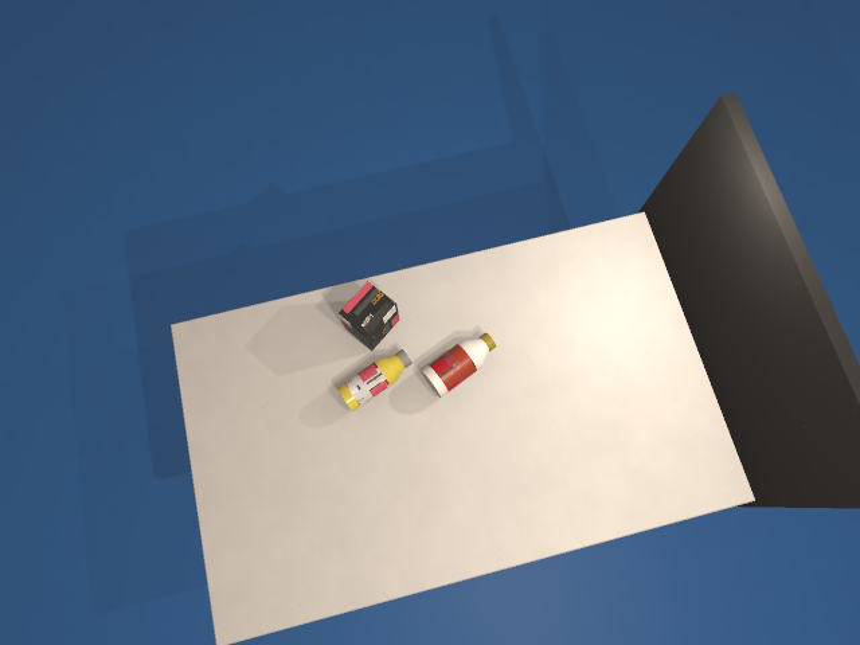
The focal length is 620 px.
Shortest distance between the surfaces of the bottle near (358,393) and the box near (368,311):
2.4cm
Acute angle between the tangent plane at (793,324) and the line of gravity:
0 degrees
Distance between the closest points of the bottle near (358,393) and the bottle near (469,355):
2.0cm
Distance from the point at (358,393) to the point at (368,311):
13.4cm
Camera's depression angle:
74 degrees
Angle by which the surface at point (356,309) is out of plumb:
90 degrees
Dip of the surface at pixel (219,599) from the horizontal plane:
0 degrees
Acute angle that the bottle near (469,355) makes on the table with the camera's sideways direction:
37 degrees
